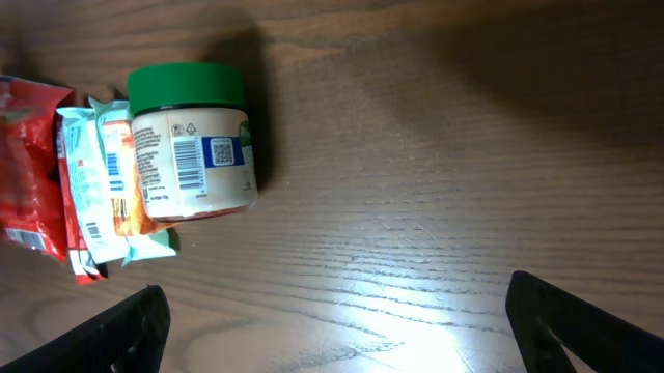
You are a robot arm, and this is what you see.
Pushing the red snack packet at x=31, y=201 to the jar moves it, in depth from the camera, closer
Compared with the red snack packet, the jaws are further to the right in the image.
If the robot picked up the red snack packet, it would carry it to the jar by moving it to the right in the frame.
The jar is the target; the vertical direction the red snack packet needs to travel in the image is up.
